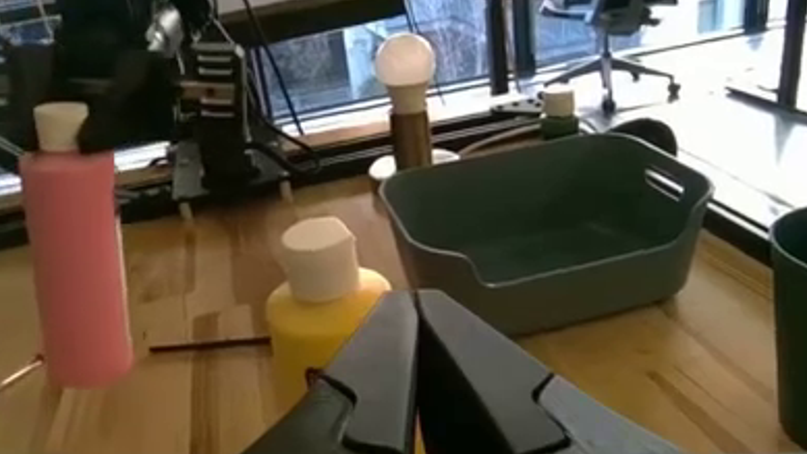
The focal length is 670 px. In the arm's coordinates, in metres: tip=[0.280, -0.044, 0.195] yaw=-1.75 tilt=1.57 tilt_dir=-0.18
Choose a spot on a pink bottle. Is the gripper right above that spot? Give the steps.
Pink bottle: pixel (67, 179)
Spot straight below the gripper: below the image
Offset right in the image: about -0.174 m
Offset up in the image: about 0.243 m
Image right, in the arm's axes = (cos(yaw), sin(yaw)) = (cos(-1.75), sin(-1.75)) = (-0.178, -0.984)
Image up, in the arm's axes = (-sin(yaw), cos(yaw)) = (0.984, -0.178)
Move = offset right * image right + offset up * image up = -0.174 * (-0.178, -0.984) + 0.243 * (0.984, -0.178) = (0.270, 0.128) m
Goal = tip + move = (0.280, -0.044) + (0.270, 0.128) = (0.550, 0.084) m
Distance to move = sqrt(0.270^2 + 0.128^2) = 0.299 m
Lined up (within 0.02 m)? 0.299 >= 0.02, so no
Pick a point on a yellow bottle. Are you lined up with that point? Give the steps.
Yellow bottle: pixel (320, 303)
Spot straight below the gripper: below the image
Offset right in the image: about -0.035 m
Offset up in the image: about 0.123 m
Image right, in the arm's axes = (cos(yaw), sin(yaw)) = (cos(-1.75), sin(-1.75)) = (-0.178, -0.984)
Image up, in the arm's axes = (-sin(yaw), cos(yaw)) = (0.984, -0.178)
Move = offset right * image right + offset up * image up = -0.035 * (-0.178, -0.984) + 0.123 * (0.984, -0.178) = (0.127, 0.013) m
Goal = tip + move = (0.280, -0.044) + (0.127, 0.013) = (0.407, -0.031) m
Distance to move = sqrt(0.127^2 + 0.013^2) = 0.128 m
Lined up (within 0.02 m)? 0.128 >= 0.02, so no
